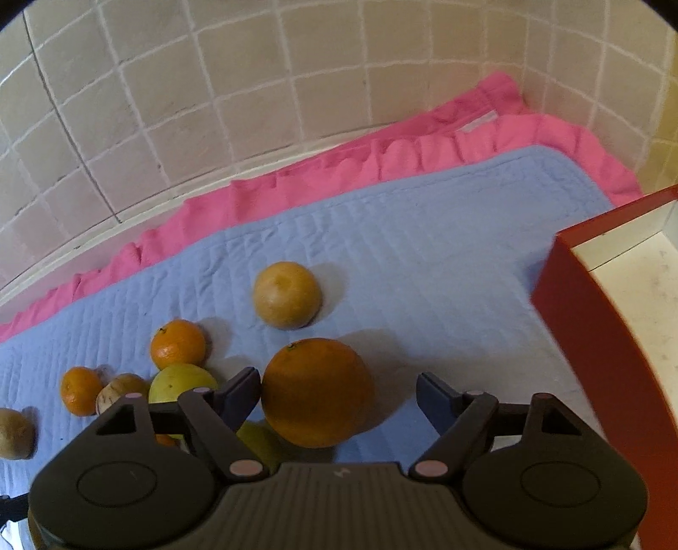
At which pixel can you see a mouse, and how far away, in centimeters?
I can't tell, because I don't see any mouse.

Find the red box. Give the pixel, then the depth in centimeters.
(593,339), 14 cm

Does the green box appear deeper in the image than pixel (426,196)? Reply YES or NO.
There isn't a green box in this view.

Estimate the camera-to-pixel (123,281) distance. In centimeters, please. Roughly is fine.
It's 26 cm away.

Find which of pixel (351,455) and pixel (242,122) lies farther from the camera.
Pixel (242,122) is farther.

